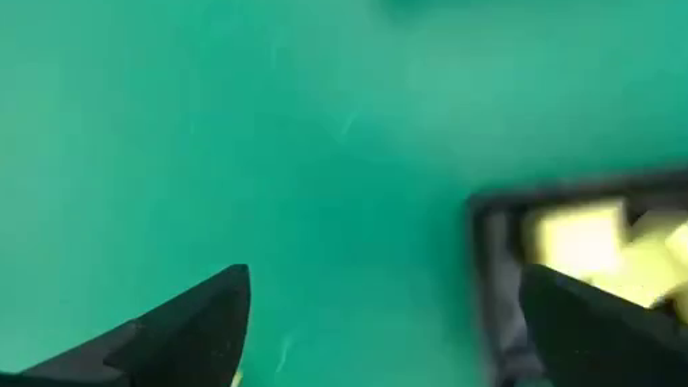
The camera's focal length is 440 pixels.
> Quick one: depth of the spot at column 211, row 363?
8.2 cm, roughly.
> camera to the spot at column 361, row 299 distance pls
It's about 22.5 cm away.
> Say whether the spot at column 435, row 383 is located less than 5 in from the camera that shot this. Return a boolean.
False
